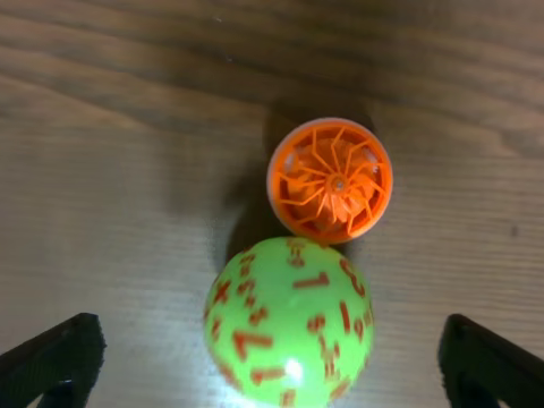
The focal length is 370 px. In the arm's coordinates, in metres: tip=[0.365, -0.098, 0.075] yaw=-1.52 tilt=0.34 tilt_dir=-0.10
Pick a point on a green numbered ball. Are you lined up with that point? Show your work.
Green numbered ball: pixel (288, 311)
Where the gripper would land: (257, 300)
Gap right in the picture: about 0.010 m
Gap up in the picture: about -0.004 m
Picture right, in the arm's axes = (cos(yaw), sin(yaw)) = (cos(-1.52), sin(-1.52)) = (0.051, -0.999)
Picture up, in the arm's axes = (-sin(yaw), cos(yaw)) = (0.999, 0.051)
Move = gap right * picture right + gap up * picture up = 0.010 * (0.051, -0.999) + (-0.004) * (0.999, 0.051) = (-0.003, -0.010) m
Target = tip + move = (0.365, -0.098) + (-0.003, -0.010) = (0.362, -0.108) m
Distance to move = sqrt((-0.003)^2 + (-0.010)^2) = 0.010 m
Lined up (within 0.02 m)? 0.010 < 0.02, so yes
